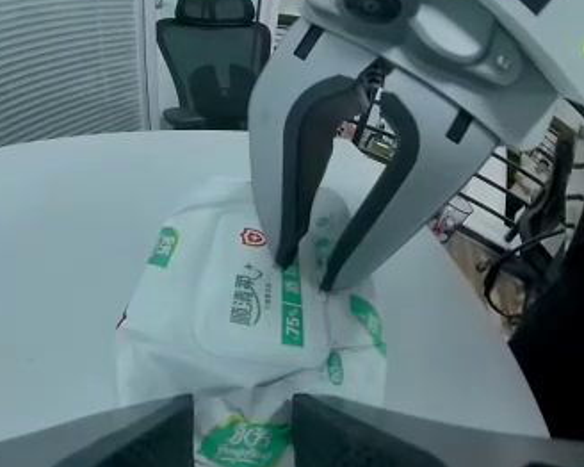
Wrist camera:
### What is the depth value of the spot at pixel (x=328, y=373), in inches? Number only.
4.7

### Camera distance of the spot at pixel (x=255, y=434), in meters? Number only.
0.097

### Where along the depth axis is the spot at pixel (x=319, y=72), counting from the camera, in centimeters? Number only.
10.3

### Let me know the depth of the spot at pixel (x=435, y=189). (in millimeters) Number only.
103

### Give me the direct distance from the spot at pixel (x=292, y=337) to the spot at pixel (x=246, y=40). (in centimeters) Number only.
116.7

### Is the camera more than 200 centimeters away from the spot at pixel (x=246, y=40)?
nope

